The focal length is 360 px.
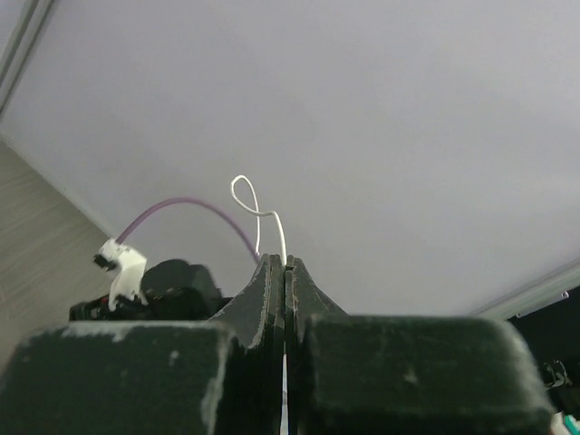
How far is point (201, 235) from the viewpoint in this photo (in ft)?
2.591

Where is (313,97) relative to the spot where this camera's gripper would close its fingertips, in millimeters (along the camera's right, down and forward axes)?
(42, -230, 467)

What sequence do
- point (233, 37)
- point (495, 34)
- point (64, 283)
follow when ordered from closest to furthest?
point (495, 34) < point (233, 37) < point (64, 283)

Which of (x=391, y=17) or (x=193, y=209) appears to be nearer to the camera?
(x=391, y=17)

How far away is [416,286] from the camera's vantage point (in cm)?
73.3

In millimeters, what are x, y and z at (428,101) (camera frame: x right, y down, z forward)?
(225, -194, 579)

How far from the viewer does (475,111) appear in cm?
56.9

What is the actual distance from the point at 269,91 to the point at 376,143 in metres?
0.210

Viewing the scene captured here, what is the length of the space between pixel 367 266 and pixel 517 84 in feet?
1.345

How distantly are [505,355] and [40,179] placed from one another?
35.53 inches

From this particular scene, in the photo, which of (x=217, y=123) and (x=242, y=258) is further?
(x=242, y=258)

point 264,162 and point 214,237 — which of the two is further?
point 214,237

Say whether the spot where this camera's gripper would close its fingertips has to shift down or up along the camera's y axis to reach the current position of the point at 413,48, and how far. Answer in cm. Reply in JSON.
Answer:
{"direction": "up", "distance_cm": 28.5}

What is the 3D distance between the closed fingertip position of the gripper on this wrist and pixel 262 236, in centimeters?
61.1

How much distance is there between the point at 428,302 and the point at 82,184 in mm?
800

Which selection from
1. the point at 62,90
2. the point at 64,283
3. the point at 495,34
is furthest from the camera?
the point at 62,90

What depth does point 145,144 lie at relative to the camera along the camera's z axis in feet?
2.379

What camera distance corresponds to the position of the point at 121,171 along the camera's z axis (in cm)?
76.5

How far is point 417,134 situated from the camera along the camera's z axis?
0.605m

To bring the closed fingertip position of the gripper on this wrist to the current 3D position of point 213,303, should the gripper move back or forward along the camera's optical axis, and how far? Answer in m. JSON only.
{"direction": "forward", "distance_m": 0.242}

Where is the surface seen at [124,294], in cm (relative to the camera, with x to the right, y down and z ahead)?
(-19.3, 8.6, 41.0)

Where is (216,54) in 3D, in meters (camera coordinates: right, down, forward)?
(-0.131, -0.289, 0.620)

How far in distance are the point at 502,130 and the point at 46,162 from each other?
35.77 inches

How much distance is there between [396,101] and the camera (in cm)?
59.0

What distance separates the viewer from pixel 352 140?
2.077ft

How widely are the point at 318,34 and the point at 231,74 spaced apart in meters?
0.166

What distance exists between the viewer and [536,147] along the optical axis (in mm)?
573
